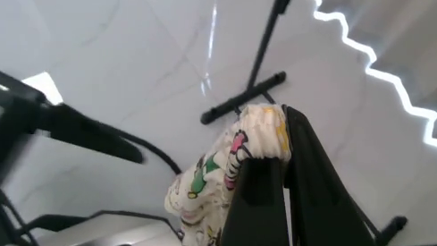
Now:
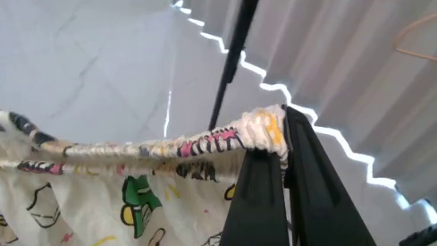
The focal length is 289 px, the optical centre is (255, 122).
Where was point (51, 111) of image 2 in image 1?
[85, 34]
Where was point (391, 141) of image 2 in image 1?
out of view
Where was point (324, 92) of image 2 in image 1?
[391, 27]
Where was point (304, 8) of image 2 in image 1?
out of view
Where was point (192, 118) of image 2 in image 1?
[234, 51]
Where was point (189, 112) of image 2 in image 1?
[230, 43]
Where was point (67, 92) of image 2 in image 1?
[101, 13]
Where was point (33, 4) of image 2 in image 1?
out of view
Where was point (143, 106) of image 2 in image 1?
[181, 34]
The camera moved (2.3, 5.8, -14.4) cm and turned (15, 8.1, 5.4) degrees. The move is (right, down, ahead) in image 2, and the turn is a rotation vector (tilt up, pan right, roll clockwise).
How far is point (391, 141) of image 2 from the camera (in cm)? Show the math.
Match in image 1: out of view, so can't triangulate
Depth by eye ≈ 132.1 cm
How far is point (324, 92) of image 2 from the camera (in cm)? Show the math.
Match in image 1: (391, 27)
Lens distortion: small
Without the rotation = (391, 27) rotated by (-15, -8.1, -5.4) degrees = (333, 99)
Shift in x = 333 - 324 = 9 px, too small to triangulate
Depth by eye ≈ 150.6 cm
